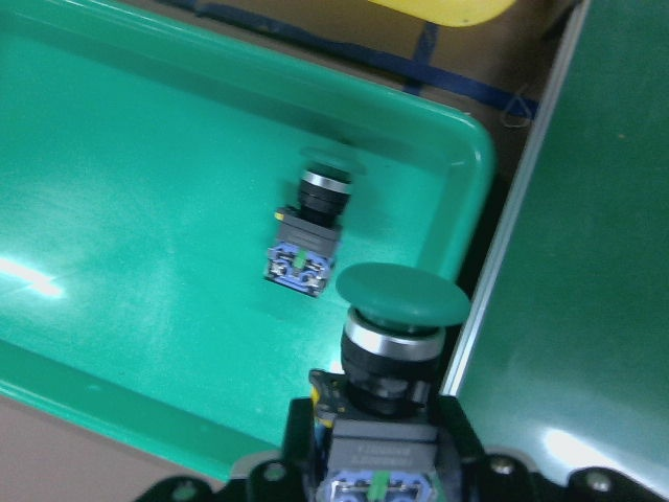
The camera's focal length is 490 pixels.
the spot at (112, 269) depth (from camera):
310 millimetres
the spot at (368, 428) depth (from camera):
133 millimetres
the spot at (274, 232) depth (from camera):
293 millimetres
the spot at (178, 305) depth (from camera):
308 millimetres
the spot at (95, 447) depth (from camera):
333 millimetres
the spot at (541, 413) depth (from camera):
223 millimetres
